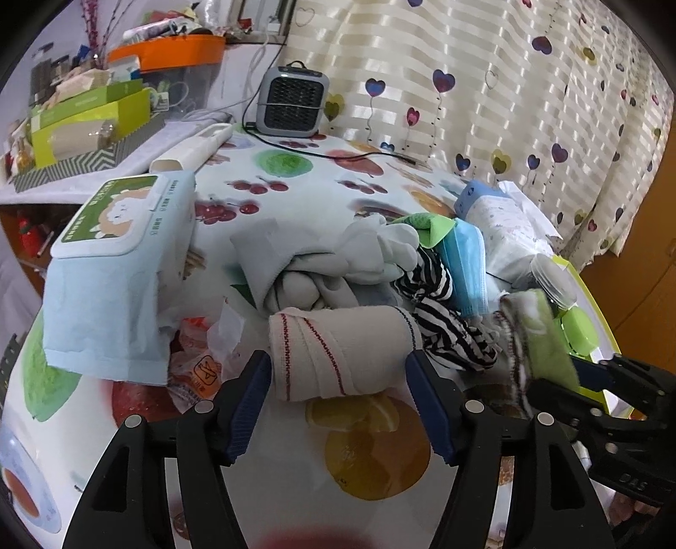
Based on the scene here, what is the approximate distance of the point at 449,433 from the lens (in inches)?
2.58

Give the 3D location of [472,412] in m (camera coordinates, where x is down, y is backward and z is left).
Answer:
(0.041, -0.069, -0.044)

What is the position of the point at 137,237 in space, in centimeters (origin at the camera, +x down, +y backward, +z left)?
(-2.5, -10.1, 10.0)

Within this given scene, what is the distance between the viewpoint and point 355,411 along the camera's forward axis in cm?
13.8

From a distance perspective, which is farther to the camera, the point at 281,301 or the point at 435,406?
the point at 281,301

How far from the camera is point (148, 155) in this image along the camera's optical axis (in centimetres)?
29.5

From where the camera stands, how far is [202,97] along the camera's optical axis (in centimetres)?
47.8

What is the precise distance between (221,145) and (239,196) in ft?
0.579

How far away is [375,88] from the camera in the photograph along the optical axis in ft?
1.501

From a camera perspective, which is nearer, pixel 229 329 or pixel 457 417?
pixel 457 417

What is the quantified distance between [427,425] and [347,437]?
60 mm

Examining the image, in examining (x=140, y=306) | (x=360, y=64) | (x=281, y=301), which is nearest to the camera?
(x=140, y=306)

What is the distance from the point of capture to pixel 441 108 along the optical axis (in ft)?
1.716

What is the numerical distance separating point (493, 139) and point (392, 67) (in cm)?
34.7

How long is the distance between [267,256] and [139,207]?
86 mm

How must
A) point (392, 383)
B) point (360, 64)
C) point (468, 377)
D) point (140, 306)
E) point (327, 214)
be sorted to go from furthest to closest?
point (360, 64) → point (327, 214) → point (468, 377) → point (392, 383) → point (140, 306)

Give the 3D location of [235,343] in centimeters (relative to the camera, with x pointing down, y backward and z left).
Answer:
(3.3, -14.1, 5.9)

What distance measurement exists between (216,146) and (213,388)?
328 mm

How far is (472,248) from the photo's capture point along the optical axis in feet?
0.651

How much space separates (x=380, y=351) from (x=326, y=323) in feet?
0.092

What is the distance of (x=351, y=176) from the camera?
34.3cm

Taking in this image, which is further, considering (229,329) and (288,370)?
(229,329)

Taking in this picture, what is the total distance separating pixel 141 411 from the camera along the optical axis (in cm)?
10.2
